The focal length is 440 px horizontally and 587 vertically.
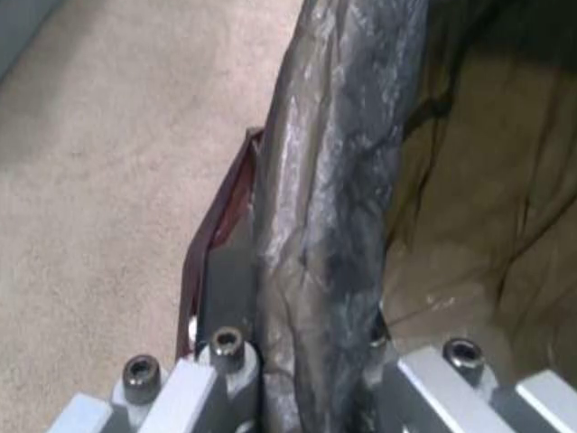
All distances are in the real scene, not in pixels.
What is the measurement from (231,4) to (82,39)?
0.248 m

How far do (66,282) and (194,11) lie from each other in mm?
415

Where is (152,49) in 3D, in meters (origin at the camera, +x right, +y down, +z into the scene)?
(-0.204, -0.187, 0.641)

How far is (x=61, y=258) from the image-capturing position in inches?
17.62

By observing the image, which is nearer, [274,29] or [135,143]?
[135,143]

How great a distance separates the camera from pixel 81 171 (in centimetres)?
50.7

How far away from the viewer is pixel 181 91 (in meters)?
0.609

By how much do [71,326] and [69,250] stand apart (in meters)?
0.070

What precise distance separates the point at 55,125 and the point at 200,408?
54.1 centimetres

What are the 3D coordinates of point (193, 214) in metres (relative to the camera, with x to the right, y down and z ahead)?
(-0.112, -0.001, 0.509)

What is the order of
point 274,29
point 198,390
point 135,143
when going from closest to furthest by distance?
point 198,390 → point 135,143 → point 274,29

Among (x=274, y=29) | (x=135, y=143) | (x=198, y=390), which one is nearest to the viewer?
(x=198, y=390)

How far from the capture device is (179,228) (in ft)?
1.621

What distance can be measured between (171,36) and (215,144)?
0.188 metres

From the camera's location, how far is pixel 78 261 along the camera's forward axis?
0.451 metres

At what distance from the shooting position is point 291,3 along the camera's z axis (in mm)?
773

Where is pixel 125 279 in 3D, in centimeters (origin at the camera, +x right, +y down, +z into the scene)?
(-17.3, 5.1, 45.1)

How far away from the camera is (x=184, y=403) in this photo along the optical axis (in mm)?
85

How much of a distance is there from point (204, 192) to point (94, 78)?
21.7cm

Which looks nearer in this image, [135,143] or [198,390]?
[198,390]

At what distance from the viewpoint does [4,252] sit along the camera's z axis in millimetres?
436

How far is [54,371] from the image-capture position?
0.393m
